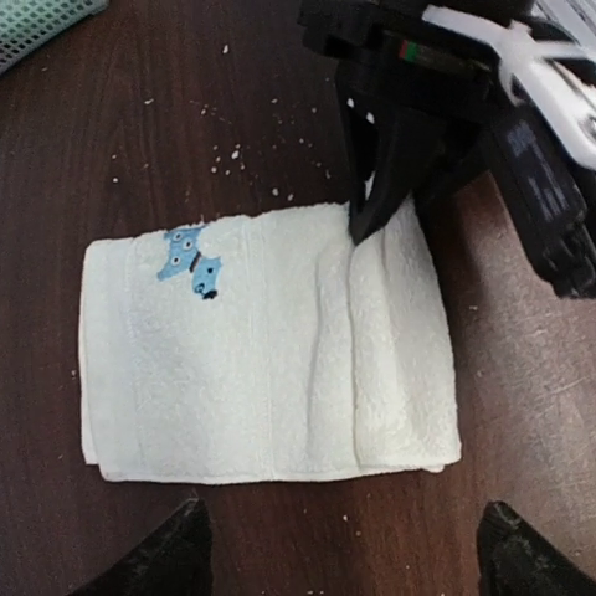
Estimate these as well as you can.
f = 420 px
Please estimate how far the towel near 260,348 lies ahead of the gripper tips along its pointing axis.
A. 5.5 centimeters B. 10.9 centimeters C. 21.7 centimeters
B. 10.9 centimeters
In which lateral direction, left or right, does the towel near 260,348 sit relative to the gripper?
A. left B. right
A. left
